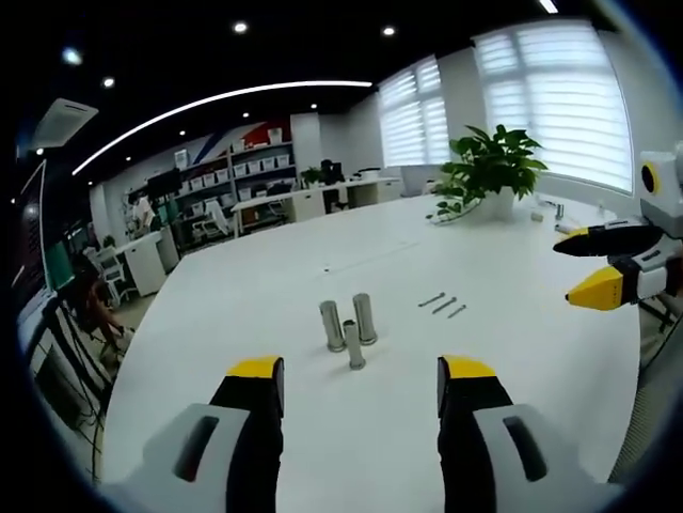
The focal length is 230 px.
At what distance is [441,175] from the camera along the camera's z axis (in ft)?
5.494

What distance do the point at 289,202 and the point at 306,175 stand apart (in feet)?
2.024

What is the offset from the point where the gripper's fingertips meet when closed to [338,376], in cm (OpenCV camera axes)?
(-2.1, 7.1, 11.0)

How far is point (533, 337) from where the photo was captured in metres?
0.215

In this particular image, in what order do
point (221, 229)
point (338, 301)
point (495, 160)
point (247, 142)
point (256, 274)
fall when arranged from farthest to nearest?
1. point (247, 142)
2. point (221, 229)
3. point (495, 160)
4. point (256, 274)
5. point (338, 301)

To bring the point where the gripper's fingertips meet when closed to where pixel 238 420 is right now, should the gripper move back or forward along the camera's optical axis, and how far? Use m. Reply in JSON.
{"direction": "back", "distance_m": 0.064}

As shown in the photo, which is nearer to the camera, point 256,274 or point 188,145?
point 256,274

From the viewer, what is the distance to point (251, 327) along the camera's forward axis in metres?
0.322

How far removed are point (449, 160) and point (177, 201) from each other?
220.20 inches

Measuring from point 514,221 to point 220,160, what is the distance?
557.1 cm

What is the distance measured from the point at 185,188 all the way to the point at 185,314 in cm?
532.8

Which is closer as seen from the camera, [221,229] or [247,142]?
[221,229]

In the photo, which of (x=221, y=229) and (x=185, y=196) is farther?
(x=185, y=196)

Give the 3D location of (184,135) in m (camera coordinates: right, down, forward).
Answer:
(-4.138, -3.023, 3.662)

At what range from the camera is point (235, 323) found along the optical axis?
335 millimetres

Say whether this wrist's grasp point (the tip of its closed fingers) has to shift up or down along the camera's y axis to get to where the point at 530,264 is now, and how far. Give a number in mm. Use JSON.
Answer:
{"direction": "up", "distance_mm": 48}

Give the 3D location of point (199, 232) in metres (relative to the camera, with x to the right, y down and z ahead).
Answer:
(-2.983, -0.526, 3.565)

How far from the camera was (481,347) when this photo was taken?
22.7cm

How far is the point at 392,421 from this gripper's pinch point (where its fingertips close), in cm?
10.8

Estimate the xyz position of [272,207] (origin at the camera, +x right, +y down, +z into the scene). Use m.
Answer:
(-1.675, -1.064, 4.327)

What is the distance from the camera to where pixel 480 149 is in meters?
0.682

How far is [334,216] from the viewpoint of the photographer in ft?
3.325

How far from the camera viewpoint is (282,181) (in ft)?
15.944

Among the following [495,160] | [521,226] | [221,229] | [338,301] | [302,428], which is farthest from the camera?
[221,229]

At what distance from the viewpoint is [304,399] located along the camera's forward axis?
0.656ft

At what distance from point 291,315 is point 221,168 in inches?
212.81

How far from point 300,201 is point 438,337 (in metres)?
2.880
